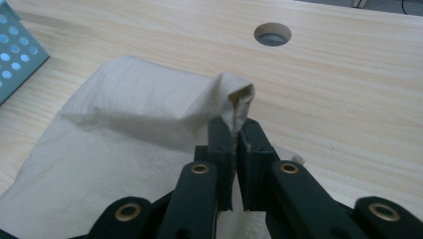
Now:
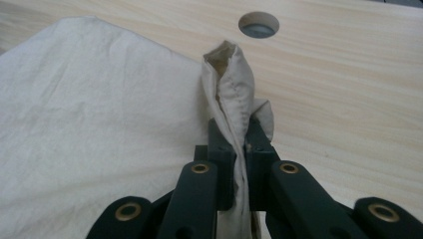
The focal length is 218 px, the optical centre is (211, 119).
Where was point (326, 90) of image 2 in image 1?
[334, 91]
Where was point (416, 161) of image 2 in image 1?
[417, 155]
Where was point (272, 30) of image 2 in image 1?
[285, 39]
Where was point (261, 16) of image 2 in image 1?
[275, 26]
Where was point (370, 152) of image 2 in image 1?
[373, 147]
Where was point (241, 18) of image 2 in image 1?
[257, 28]
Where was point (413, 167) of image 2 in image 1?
[414, 160]
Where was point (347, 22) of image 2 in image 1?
[355, 31]
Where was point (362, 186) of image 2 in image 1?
[365, 176]
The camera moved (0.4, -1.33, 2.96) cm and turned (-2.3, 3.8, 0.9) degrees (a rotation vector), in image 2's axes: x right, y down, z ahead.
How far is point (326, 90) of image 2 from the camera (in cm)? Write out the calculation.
Same point in image 1: (334, 91)
Lens distortion: small
Without the rotation = (334, 91) rotated by (2.3, -3.8, -0.9) degrees = (316, 81)
Disparity in x = 316 - 326 = -10 px
Pixels from centre = 316 - 211 = 105 px
Depth = (focal length * move right - pixels from centre * move ahead) / disparity = (218 * 0.4 - 105 * 2.96) / (-10) = (87.2 - 310.8) / (-10) = -223.6 / (-10) = 22.4 cm
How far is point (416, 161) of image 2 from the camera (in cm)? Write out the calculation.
Same point in image 1: (417, 155)
Lens distortion: small
Without the rotation = (417, 155) rotated by (2.3, -3.8, -0.9) degrees = (391, 141)
Disparity in x = 391 - 416 = -25 px
Pixels from centre = 391 - 211 = 180 px
Depth = (focal length * move right - pixels from centre * move ahead) / disparity = (218 * 0.4 - 180 * 2.96) / (-25) = (87.2 - 532.8) / (-25) = -445.6 / (-25) = 17.8 cm
